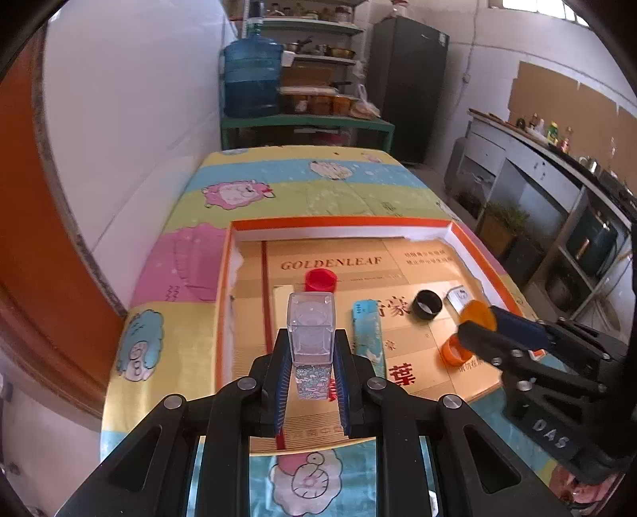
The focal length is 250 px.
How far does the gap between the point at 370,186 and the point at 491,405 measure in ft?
1.32

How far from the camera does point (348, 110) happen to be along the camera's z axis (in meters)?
1.01

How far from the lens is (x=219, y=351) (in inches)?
6.25

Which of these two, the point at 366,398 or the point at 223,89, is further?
the point at 223,89

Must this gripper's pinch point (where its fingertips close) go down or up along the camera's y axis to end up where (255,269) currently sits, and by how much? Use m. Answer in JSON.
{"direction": "up", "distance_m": 0.038}

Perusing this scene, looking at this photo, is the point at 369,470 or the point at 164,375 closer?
the point at 369,470

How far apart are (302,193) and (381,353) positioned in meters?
0.29

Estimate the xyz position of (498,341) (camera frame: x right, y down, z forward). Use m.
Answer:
(0.106, 0.040, 0.109)

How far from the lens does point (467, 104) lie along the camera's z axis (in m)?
1.49

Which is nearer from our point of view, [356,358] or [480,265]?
[356,358]

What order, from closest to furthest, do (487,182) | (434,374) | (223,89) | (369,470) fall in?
(369,470)
(434,374)
(223,89)
(487,182)

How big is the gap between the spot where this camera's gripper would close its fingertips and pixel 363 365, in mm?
42

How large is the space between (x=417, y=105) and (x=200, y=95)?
2012 mm

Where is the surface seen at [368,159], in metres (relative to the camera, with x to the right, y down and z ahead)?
(0.137, -0.287, 0.566)

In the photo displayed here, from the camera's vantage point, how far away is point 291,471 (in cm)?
12.4

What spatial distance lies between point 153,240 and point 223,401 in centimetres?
30.3

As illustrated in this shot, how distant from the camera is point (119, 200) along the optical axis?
195 millimetres

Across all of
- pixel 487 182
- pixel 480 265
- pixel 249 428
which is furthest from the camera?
pixel 487 182

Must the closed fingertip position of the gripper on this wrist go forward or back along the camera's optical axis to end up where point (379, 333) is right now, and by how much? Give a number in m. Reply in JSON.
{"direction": "forward", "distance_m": 0.063}

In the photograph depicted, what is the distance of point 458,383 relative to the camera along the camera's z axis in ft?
0.58

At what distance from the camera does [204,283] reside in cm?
23.6

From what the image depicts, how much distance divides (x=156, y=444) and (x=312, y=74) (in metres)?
1.32

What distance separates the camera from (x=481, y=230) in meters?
1.23

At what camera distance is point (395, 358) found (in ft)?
0.63

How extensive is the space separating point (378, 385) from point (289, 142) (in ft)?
6.17

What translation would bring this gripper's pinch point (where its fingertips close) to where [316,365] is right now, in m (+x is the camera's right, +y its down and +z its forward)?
(0.001, 0.011, -0.017)

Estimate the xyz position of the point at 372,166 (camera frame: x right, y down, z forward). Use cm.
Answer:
(13.7, -25.0, 52.8)
